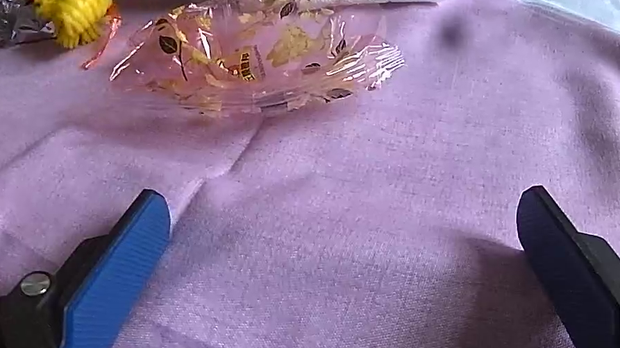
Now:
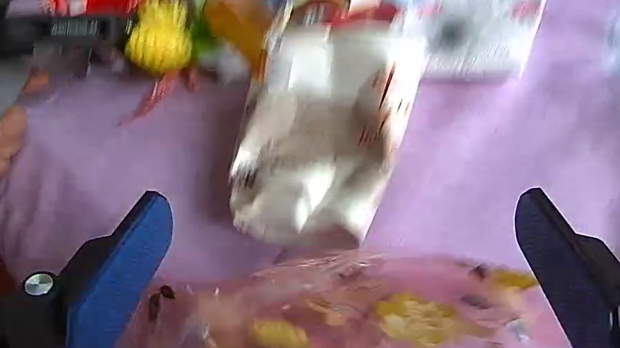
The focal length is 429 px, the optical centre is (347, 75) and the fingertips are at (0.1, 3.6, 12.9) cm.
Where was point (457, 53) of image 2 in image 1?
out of view
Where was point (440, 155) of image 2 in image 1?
[392, 50]
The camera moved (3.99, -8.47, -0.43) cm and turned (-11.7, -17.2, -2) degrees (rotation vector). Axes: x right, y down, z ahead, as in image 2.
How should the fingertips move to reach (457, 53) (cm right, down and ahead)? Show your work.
Match in image 1: out of view, so can't triangulate
Estimated depth ≈ 21.6 cm
Right of the camera ≈ 5.7 cm
Down from the camera ≈ -1.1 cm
Offset = (right, down, depth) - fingertips = (5.7, -1.1, 21.6) - (0.1, 3.6, 12.9) = (5.6, -4.7, 8.7) cm
Between the fingers? no
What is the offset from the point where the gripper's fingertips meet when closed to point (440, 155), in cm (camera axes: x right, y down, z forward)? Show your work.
Match in image 1: (392, 50)
Lens distortion: small
With the camera's turn undone = (392, 50) rotated by (11.7, 17.2, 2) degrees = (538, -43)
Disparity in y = -43 - 155 = -198 px
Pixels from centre = -43 - 75 = -118 px
Depth = (focal length × move down - pixels from centre × move ahead) / disparity = (429 × (-8.47) - (-118) × (-0.43)) / (-198) = (-3633.63 - 50.74) / (-198) = -3684.37 / (-198) = 18.6 cm
Right of the camera ≈ 4.2 cm
Down from the camera ≈ 3.6 cm
Offset = (right, down, depth) - fingertips = (4.2, 3.6, 18.6) - (0.1, 3.6, 12.9) = (4.1, 0.0, 5.7) cm
Between the fingers? no
